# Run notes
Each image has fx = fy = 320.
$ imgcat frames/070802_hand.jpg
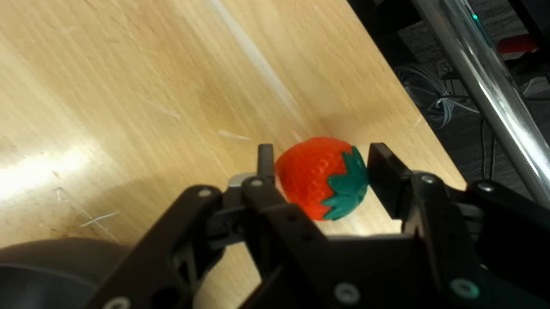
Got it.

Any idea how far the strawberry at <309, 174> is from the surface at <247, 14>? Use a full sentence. A string stretched from the strawberry at <309, 174> to the surface at <247, 14> would measure 9.9 centimetres.
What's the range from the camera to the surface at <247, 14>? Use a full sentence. As far as I can tell, the surface at <247, 14> is 17.7 centimetres from the camera.
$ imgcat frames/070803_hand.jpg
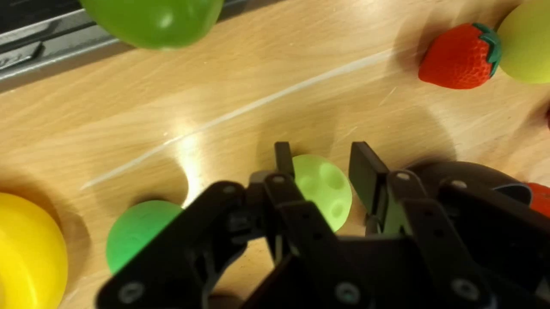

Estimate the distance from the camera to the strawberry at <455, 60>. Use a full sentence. The range from the camera to the strawberry at <455, 60> is 19.9 centimetres.
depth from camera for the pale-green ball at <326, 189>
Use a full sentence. From where the picture was taken, the pale-green ball at <326, 189> is about 19.1 centimetres away.
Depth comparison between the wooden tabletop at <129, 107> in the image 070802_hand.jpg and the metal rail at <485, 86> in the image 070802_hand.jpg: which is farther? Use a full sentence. Comparing how far the wooden tabletop at <129, 107> in the image 070802_hand.jpg and the metal rail at <485, 86> in the image 070802_hand.jpg are from the camera, the farther is the metal rail.
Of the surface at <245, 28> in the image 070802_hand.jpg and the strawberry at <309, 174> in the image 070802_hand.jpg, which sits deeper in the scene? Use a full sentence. When the surface at <245, 28> in the image 070802_hand.jpg and the strawberry at <309, 174> in the image 070802_hand.jpg are compared by camera distance, the farther is the surface at <245, 28> in the image 070802_hand.jpg.
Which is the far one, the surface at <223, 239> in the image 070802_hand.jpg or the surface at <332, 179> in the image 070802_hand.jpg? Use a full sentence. Of the pair the surface at <223, 239> in the image 070802_hand.jpg and the surface at <332, 179> in the image 070802_hand.jpg, the one farther out is the surface at <332, 179> in the image 070802_hand.jpg.
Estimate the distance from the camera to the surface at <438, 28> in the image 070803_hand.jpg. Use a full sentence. The surface at <438, 28> in the image 070803_hand.jpg is at a depth of 21.1 centimetres.
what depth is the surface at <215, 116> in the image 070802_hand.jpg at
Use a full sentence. The scene depth at the surface at <215, 116> in the image 070802_hand.jpg is 18.5 centimetres.
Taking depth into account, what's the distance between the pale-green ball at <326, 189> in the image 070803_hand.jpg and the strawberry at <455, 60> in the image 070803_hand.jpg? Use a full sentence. A straight line from the pale-green ball at <326, 189> in the image 070803_hand.jpg to the strawberry at <455, 60> in the image 070803_hand.jpg would be 11.6 centimetres long.
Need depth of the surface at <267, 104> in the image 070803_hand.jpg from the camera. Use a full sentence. The camera sees the surface at <267, 104> in the image 070803_hand.jpg at a depth of 20.4 centimetres.
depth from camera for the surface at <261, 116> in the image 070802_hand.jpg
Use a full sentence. The surface at <261, 116> in the image 070802_hand.jpg is at a depth of 18.5 centimetres.
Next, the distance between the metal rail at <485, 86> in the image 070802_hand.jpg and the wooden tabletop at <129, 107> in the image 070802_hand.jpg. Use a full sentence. The wooden tabletop at <129, 107> in the image 070802_hand.jpg lies at a distance from the metal rail at <485, 86> in the image 070802_hand.jpg of about 24.1 centimetres.
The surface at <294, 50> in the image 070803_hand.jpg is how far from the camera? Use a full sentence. The surface at <294, 50> in the image 070803_hand.jpg lies at roughly 18.9 centimetres from the camera.
